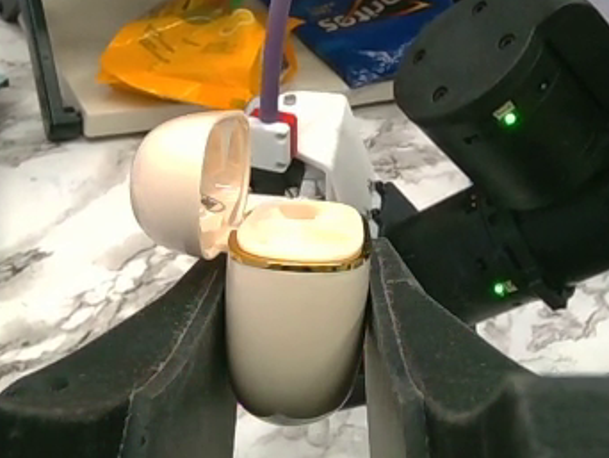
Pixel (267, 118) from pixel (234, 184), distance in millimetres?
150 mm
How far is it from pixel (323, 129) over to pixel (104, 170) in millimetres?
321 mm
Can you estimate how far pixel (56, 89) is from pixel (549, 13) in millimetres?
450 mm
Compute the depth of pixel (323, 129) in camera coordinates. Use millimetres.
283 mm
How far is pixel (267, 118) from where the picture was taken in millimetres?
279 mm
farther from camera: pixel (549, 13) than pixel (234, 184)?
yes
